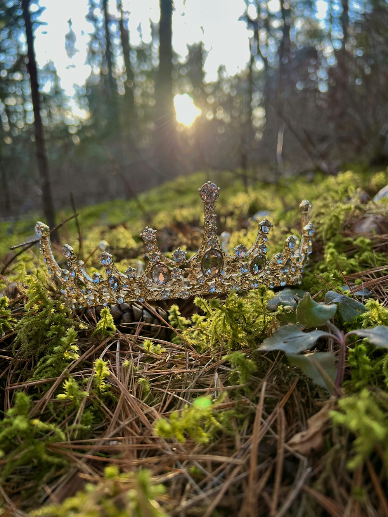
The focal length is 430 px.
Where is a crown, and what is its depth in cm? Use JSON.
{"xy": [180, 266], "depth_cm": 24.5}
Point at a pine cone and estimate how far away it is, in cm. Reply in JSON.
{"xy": [135, 317], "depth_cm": 23.8}
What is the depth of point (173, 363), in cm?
20.2
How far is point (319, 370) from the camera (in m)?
0.156
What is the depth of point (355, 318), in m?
0.189
